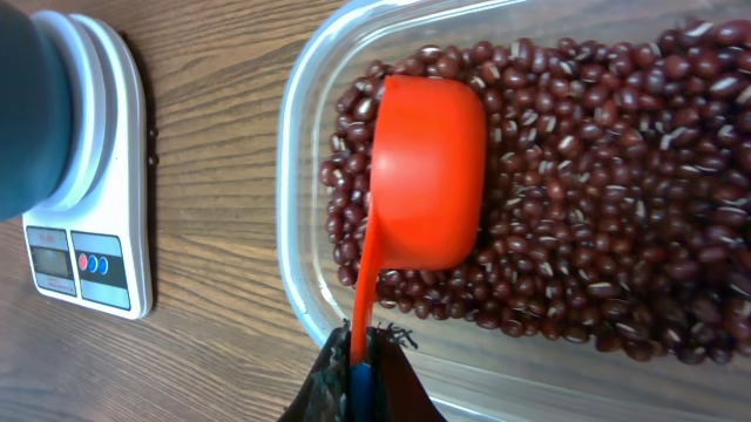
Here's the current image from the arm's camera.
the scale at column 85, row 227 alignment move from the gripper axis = Left by 214 millimetres, down by 57 millimetres.
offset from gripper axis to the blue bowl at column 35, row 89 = Left by 197 millimetres, up by 43 millimetres.
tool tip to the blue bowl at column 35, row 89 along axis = 156 millimetres.
